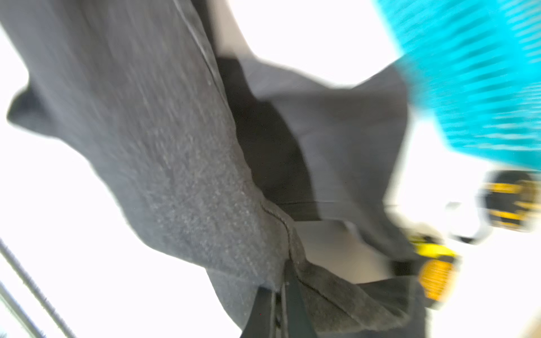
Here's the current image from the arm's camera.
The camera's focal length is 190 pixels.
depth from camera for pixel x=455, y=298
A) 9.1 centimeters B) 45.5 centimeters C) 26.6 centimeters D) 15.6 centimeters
C

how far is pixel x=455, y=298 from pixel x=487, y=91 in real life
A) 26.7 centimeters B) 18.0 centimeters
A

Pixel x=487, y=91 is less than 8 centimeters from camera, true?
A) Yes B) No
B

